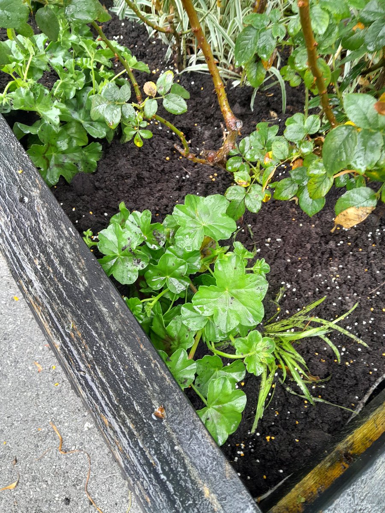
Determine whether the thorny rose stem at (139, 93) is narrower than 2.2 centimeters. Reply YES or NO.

YES

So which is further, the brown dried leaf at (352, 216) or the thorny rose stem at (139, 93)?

thorny rose stem

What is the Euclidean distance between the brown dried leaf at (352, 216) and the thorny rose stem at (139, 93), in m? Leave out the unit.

0.448

